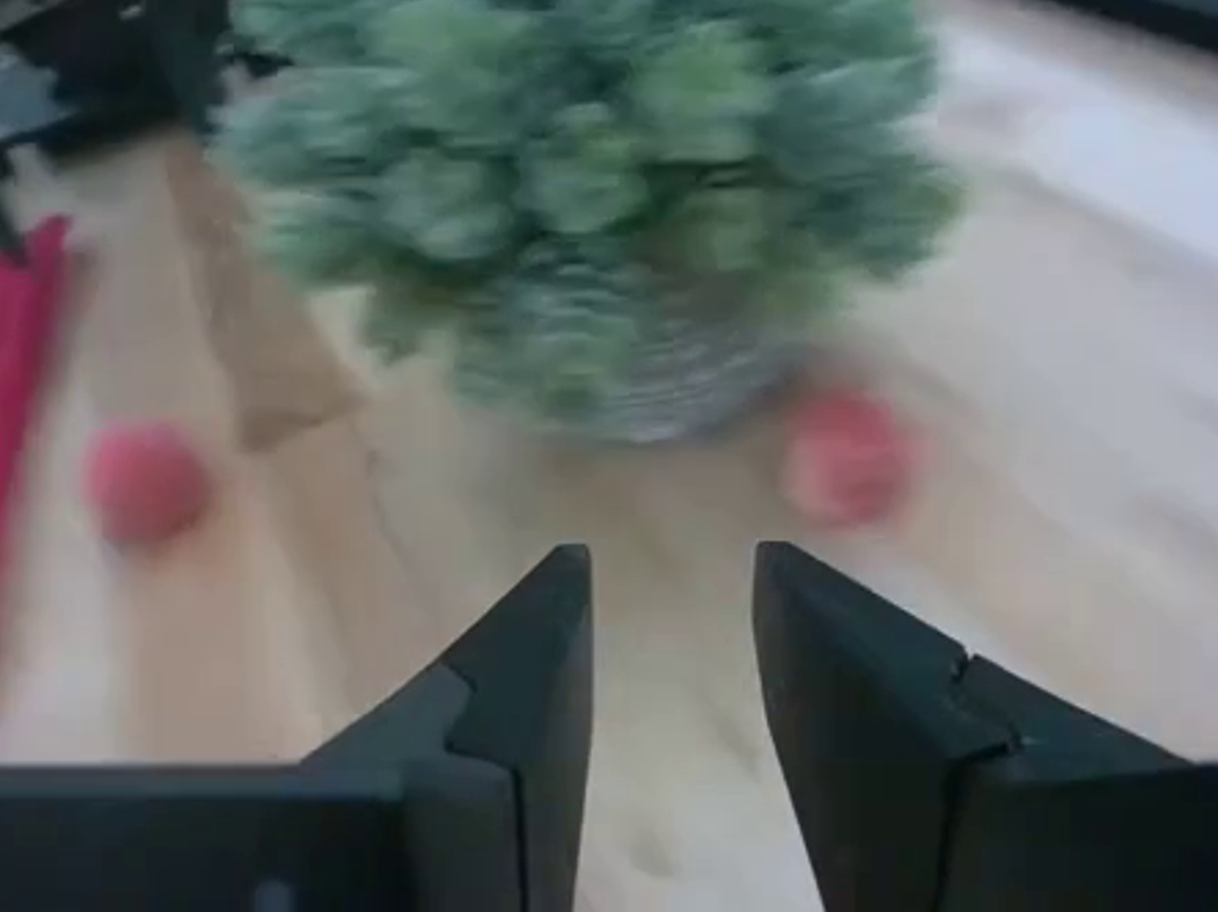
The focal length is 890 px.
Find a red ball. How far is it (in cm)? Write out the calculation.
Pixel: (149, 484)
Edges: (145, 424), (145, 542)
Apparent span = 542 - 424 = 118 px
Real span ~ 3.3 cm
Distance from the camera = focal length * real span / apparent span = 890 * 3.3 / 118 = 24.9 cm
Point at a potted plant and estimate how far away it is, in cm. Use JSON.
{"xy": [570, 144], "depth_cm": 14.3}
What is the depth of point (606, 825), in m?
0.17
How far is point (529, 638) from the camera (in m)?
0.08
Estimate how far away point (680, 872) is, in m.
0.16
